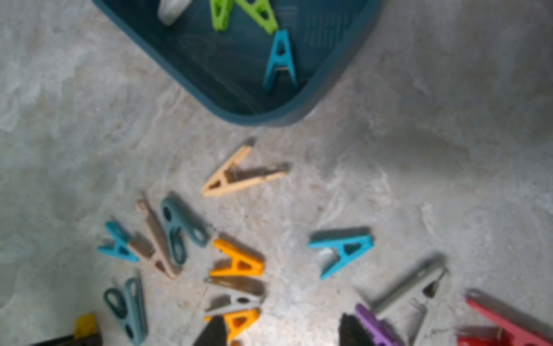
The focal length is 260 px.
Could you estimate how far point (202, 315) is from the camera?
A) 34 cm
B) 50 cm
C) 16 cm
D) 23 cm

D

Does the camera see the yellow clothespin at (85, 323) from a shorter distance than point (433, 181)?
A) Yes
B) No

B

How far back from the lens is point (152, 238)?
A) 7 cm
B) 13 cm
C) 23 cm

C

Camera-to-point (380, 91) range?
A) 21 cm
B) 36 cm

A

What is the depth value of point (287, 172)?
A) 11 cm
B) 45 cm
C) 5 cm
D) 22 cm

D

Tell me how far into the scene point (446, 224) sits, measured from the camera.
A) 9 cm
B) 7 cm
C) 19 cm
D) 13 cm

C

